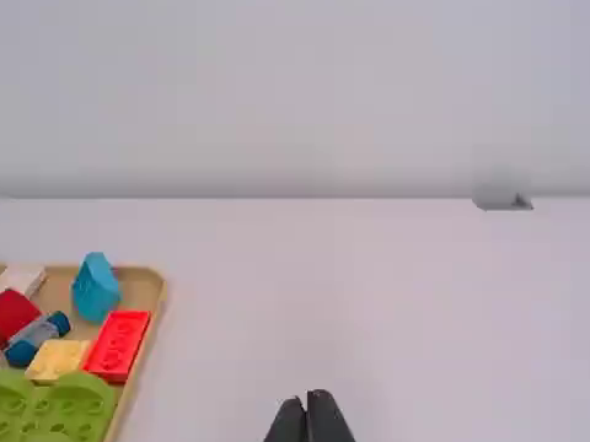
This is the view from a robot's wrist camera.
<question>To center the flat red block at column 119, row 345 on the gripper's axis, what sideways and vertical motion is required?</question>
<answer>left by 133 millimeters, then down by 141 millimeters</answer>
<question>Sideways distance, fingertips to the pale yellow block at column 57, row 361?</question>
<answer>left by 167 millimeters</answer>
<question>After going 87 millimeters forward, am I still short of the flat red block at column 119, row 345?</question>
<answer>yes</answer>
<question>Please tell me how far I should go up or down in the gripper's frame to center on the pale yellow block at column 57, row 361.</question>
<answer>down by 138 millimeters</answer>
